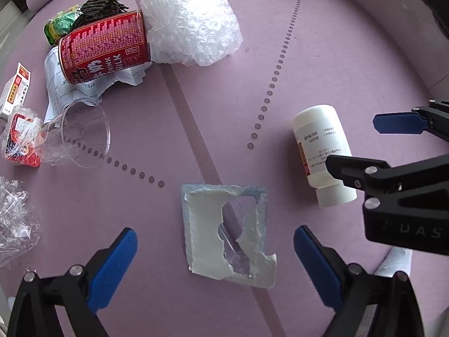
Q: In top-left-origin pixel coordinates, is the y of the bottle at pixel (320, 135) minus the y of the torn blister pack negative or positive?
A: negative
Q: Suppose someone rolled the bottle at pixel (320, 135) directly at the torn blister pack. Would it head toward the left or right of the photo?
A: left
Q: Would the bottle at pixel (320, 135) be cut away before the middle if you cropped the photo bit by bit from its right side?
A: yes
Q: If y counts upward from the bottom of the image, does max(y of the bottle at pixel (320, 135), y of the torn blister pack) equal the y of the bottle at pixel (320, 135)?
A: yes
